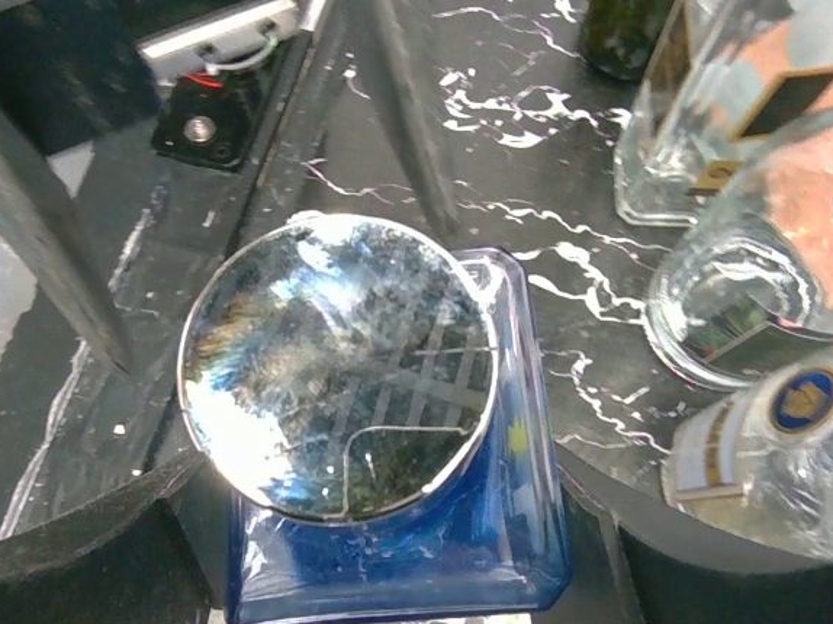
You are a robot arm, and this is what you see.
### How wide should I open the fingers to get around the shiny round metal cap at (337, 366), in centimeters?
5cm

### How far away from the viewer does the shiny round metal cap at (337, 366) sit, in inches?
4in

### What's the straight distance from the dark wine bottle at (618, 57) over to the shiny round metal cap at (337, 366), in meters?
0.41m

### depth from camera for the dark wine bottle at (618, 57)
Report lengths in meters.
0.42m

